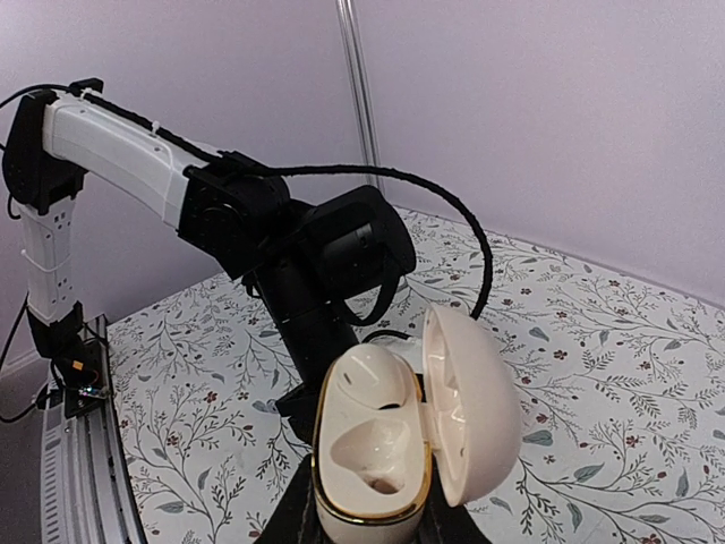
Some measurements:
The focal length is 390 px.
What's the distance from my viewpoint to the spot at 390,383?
3.2 in.
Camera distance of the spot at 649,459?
10.0 in.
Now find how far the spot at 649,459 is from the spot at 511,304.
11.4 in.
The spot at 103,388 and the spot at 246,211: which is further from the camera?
The spot at 103,388.
